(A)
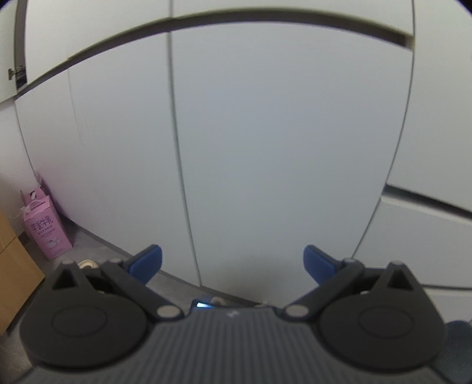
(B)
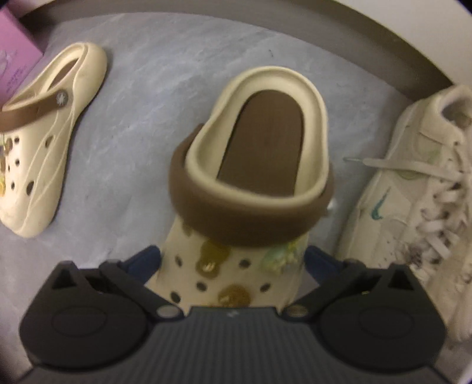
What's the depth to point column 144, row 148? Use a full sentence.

The distance between the camera and point column 144, row 148 comes out to 17.2 cm.

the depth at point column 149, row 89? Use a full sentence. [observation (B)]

The range from the camera to point column 149, row 89 is 17.8 cm.

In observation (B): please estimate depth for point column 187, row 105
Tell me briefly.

The scene depth at point column 187, row 105 is 17.5 cm.

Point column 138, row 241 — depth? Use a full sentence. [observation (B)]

The camera sees point column 138, row 241 at a depth of 16.4 cm.

